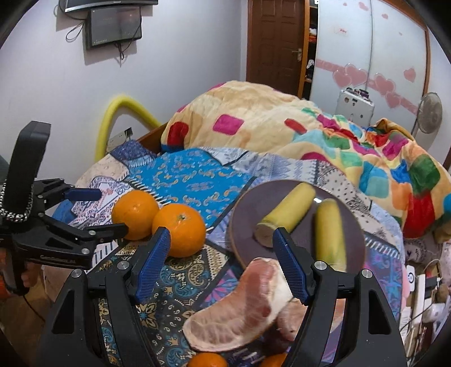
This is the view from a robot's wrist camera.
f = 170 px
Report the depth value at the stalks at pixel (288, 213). 19.7 centimeters
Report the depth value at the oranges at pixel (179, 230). 17.2 centimeters
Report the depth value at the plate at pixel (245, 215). 22.6 centimeters
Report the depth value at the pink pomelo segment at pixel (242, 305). 12.3 centimeters
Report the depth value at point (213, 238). 21.4 centimeters
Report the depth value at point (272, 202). 24.9 centimeters
